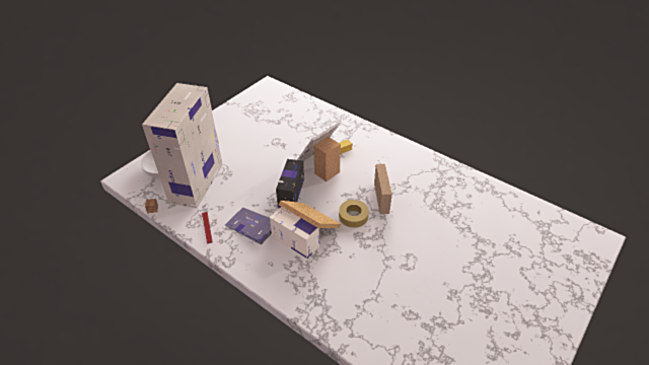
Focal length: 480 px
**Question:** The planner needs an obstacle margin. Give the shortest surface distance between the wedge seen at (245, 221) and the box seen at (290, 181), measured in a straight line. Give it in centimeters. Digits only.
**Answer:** 3.7

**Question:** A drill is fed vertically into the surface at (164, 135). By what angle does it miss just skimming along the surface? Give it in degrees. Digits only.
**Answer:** 0

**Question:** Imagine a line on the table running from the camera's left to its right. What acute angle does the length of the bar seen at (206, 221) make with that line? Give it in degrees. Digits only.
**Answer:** 73

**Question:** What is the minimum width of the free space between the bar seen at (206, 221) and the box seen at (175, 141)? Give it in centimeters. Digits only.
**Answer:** 2.0

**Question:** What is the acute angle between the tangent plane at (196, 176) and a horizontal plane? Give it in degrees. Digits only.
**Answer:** 90

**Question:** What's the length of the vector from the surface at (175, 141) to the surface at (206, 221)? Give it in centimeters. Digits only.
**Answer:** 18.5

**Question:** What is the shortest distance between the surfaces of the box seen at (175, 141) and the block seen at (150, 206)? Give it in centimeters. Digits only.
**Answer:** 2.1

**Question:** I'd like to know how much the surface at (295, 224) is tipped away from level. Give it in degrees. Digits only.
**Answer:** 1

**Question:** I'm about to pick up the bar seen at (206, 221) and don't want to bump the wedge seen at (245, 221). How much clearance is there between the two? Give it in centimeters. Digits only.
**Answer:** 2.8

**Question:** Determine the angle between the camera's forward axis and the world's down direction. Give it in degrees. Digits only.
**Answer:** 46

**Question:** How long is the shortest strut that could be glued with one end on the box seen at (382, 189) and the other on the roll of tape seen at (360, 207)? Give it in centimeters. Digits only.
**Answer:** 2.4

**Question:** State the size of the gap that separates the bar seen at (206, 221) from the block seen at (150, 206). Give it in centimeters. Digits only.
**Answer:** 9.4

